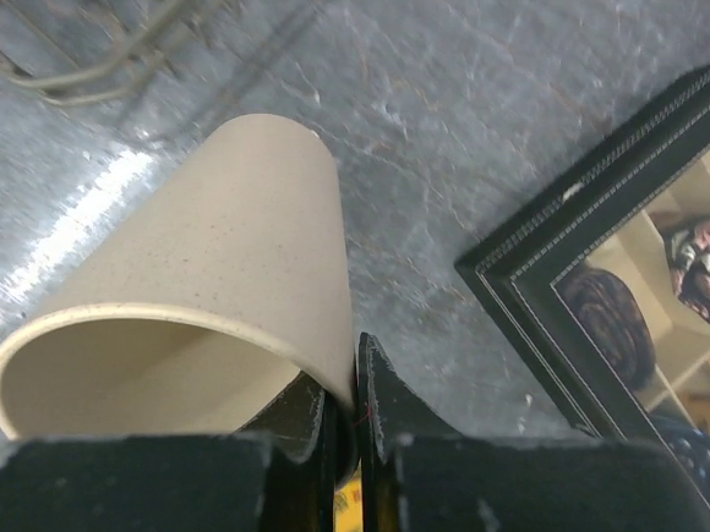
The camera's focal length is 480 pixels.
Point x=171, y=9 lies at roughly 0.32 meters from the camera.
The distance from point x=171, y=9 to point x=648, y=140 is 0.33 meters.
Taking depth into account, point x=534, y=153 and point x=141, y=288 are 0.34 meters apart.
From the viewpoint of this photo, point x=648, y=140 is 0.32 meters away.
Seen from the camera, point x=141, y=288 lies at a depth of 0.09 meters.
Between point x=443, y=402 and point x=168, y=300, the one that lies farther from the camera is point x=443, y=402.
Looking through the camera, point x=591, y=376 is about 0.31 meters away.
